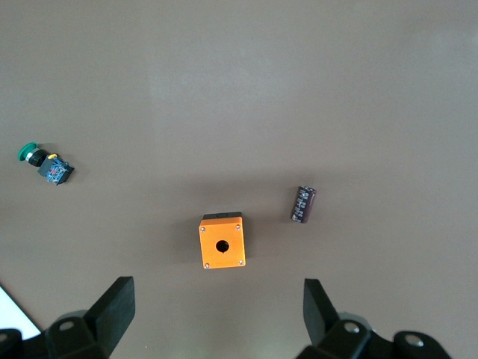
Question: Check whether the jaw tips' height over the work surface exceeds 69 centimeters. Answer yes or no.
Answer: no

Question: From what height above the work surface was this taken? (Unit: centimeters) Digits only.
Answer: 51.3

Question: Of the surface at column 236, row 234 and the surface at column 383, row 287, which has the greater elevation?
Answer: surface at column 236, row 234

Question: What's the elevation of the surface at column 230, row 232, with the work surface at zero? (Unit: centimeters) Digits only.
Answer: 6.0

